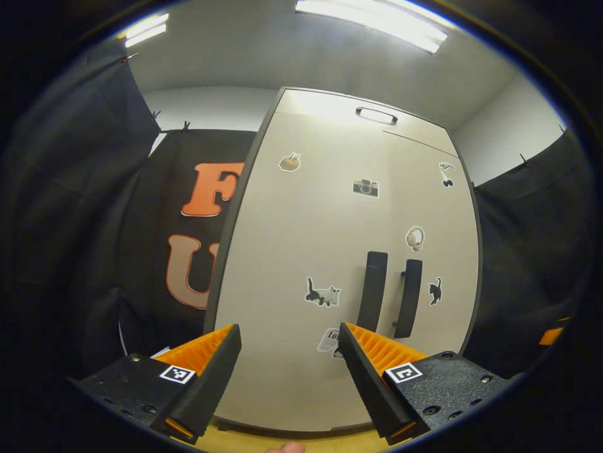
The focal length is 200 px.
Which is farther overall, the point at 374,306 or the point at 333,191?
the point at 333,191

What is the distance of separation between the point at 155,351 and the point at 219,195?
93.8 cm

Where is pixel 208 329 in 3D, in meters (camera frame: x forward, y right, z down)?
(0.245, -0.140, 0.178)

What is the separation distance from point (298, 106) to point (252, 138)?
0.544 meters

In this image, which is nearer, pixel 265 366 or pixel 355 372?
pixel 355 372

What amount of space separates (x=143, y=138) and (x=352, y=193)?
993mm

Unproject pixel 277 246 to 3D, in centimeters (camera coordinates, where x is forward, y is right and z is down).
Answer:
(29.6, -3.6, 3.4)

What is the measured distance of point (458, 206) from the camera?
35.1 cm

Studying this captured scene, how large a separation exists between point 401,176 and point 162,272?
92.4cm

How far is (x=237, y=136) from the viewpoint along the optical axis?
88.9 cm

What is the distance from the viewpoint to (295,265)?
288 millimetres

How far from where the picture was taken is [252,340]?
0.245 m

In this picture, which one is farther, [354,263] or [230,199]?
[230,199]

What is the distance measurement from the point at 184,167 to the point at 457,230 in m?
1.048

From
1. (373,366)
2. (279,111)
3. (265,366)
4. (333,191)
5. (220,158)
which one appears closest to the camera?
(373,366)

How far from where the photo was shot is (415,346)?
0.250 metres

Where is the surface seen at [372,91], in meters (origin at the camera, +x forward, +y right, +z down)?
(1.313, 0.644, -1.350)

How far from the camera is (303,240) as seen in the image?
30.2 centimetres

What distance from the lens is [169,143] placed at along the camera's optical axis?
2.659 feet

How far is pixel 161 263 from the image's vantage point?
2.276 feet

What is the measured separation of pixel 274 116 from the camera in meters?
0.408

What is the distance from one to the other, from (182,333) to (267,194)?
849 millimetres

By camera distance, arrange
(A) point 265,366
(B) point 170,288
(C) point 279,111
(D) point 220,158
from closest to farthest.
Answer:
(A) point 265,366 < (C) point 279,111 < (B) point 170,288 < (D) point 220,158
